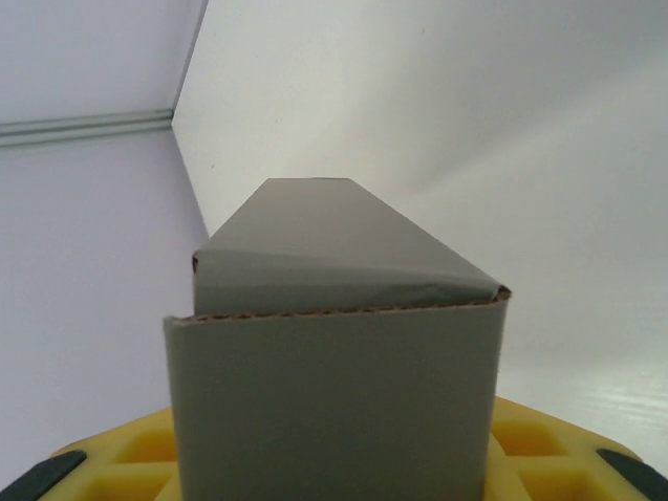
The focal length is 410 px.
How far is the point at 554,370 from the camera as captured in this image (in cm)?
24.5

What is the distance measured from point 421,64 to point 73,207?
637 mm

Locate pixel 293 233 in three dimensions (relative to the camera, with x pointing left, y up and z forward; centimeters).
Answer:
(0.7, 0.3, 7.2)

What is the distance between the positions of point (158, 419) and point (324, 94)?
34.3cm

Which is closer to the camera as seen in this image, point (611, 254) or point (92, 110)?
point (611, 254)

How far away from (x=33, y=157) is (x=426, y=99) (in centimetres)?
66.8

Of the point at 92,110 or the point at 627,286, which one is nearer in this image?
the point at 627,286

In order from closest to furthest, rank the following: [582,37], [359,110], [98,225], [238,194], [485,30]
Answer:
[582,37], [485,30], [359,110], [238,194], [98,225]

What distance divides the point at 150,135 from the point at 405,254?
79.1 centimetres

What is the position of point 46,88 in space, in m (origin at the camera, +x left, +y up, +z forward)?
(0.429, 0.242, 0.607)

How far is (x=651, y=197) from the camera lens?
18.4cm

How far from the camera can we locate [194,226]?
30.12 inches

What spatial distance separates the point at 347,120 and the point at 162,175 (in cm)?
51.2

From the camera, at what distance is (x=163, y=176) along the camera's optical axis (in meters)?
0.75

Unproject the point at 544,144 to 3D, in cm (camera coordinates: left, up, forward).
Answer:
(-11.3, 5.7, 21.8)

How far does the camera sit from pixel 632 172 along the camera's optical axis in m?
0.19

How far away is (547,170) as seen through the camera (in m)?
0.22

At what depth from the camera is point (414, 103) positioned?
0.937 feet

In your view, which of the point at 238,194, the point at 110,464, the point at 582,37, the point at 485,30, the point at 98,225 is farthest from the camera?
the point at 98,225

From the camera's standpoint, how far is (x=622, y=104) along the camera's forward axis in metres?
0.18

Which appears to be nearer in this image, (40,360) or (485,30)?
(485,30)

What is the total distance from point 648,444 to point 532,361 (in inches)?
2.69

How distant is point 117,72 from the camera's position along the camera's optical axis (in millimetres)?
632
